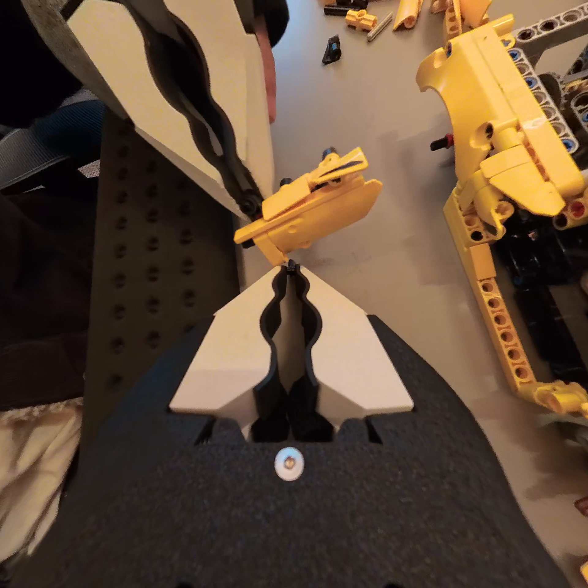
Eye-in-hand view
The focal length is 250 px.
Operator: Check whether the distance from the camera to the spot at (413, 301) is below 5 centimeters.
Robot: no
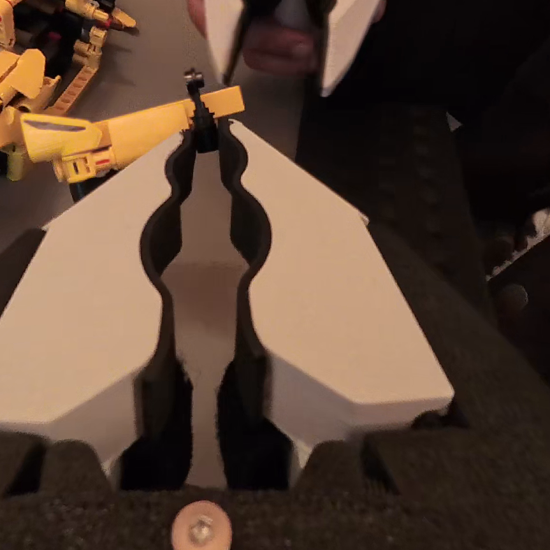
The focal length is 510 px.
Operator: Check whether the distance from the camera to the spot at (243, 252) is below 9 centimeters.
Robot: no
